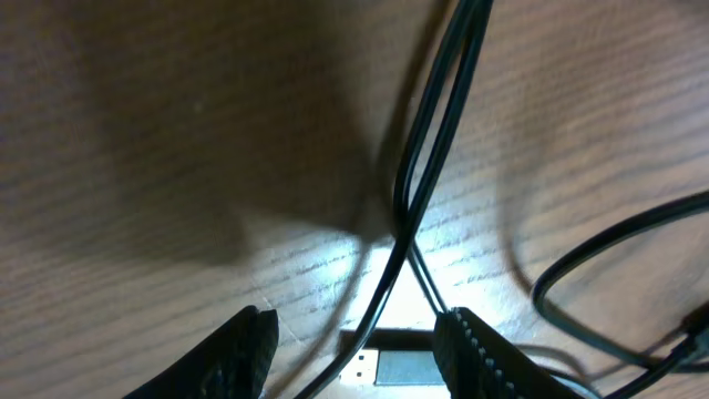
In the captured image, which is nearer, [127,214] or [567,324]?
[127,214]

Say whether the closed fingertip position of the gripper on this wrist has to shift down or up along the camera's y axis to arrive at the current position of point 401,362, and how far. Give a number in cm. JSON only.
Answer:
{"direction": "down", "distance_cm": 2.7}

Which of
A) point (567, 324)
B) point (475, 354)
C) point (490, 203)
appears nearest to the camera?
point (475, 354)

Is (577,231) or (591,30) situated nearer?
(591,30)

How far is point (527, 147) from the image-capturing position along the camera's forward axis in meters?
0.12

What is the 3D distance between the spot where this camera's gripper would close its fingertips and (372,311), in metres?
0.03

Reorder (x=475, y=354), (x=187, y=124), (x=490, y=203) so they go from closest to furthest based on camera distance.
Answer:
(x=475, y=354)
(x=187, y=124)
(x=490, y=203)

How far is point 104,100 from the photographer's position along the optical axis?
0.09m

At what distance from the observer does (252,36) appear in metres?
0.09

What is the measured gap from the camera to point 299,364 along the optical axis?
0.13m

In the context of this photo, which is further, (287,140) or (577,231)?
(577,231)

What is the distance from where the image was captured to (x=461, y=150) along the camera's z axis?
113mm

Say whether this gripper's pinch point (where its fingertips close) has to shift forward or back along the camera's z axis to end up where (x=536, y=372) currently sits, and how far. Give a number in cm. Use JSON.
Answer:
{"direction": "back", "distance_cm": 3.3}

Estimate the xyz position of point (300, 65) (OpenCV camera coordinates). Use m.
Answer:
(-0.015, -0.037, 0.098)

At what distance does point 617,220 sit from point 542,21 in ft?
0.25

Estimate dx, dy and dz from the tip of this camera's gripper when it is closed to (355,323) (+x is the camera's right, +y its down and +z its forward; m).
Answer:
(0.000, 0.010, 0.032)

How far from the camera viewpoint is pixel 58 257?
0.10 m

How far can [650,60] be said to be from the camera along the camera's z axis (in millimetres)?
113

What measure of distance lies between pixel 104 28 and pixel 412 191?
3.67 inches

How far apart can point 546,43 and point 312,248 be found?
3.73 inches

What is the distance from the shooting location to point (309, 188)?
109 mm

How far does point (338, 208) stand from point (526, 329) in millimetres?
92

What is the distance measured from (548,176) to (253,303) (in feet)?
0.35

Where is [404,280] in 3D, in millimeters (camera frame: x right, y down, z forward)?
(17, 28, 125)

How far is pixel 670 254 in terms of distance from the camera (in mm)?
140

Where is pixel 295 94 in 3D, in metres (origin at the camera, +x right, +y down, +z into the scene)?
(-0.017, -0.029, 0.100)

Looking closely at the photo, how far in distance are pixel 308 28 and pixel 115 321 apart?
107 millimetres
